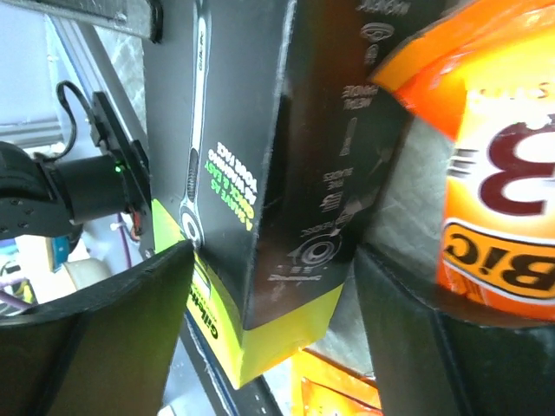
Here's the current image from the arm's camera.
### Tell me: does a rightward step of the gripper take it away from the orange pack near (494, 173)? Return JSON.
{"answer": false}

### To get to the dark box near (260, 173) in this view, which way must the orange pack near (494, 173) slide, left or right? Return JSON.
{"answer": "left"}

